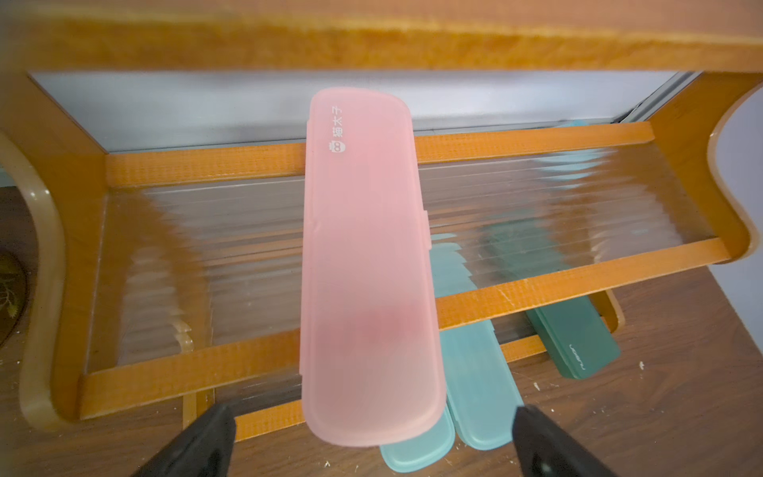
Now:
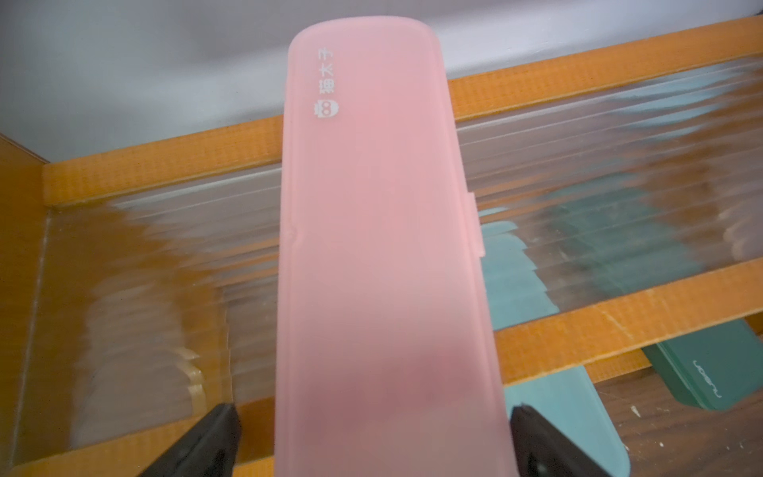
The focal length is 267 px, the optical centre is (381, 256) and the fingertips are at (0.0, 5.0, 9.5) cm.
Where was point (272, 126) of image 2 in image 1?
[292, 150]
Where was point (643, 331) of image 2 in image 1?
[520, 302]
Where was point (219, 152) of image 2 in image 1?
[251, 163]
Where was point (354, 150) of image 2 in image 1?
[355, 175]
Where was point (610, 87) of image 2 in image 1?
[516, 155]
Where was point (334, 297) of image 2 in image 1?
[342, 264]
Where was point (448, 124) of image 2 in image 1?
[413, 165]
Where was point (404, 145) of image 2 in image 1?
[386, 176]
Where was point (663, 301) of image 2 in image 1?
[532, 286]
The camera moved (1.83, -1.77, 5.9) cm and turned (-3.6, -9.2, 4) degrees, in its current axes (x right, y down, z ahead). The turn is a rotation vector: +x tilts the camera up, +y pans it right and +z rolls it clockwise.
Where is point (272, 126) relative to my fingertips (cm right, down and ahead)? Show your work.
Same point in image 1: (292, 150)
Lens distortion: small
Corrected for the turn = (292, 150) rotated by (3.6, 9.2, -4) degrees = (328, 140)
Parallax in x = 328 - 272 = 56 px
Pixels from centre = 328 - 381 = -53 px
Depth = (focal length * move right - pixels from centre * move ahead) / parallax = (267 * 1.83 - (-53) * 5.9) / 56 = (488.61 - (-312.7)) / 56 = 801.31 / 56 = 14.3 cm
Right of the camera ~ -5.8 cm
Down from the camera ~ -6.5 cm
From the fingertips = (right, down, depth) - fingertips = (-5.8, -6.5, 14.3) - (0.0, 5.0, 9.5) = (-5.8, -11.5, 4.8) cm
Between the fingers? no
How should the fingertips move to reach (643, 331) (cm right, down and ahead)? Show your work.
Same point in image 1: (520, 302)
Lens distortion: small
Corrected for the turn = (520, 302) rotated by (3.6, 9.2, -4) degrees = (581, 277)
Parallax in x = 581 - 643 = -62 px
Pixels from centre = 581 - 381 = 200 px
Depth = (focal length * move right - pixels from centre * move ahead) / parallax = (267 * 1.83 - 200 * 5.9) / (-62) = (488.61 - 1180) / (-62) = -691.39 / (-62) = 11.2 cm
Right of the camera ~ 11.0 cm
Down from the camera ~ 2.9 cm
From the fingertips = (right, down, depth) - fingertips = (11.0, 2.9, 11.2) - (0.0, 5.0, 9.5) = (11.0, -2.1, 1.7) cm
Between the fingers? no
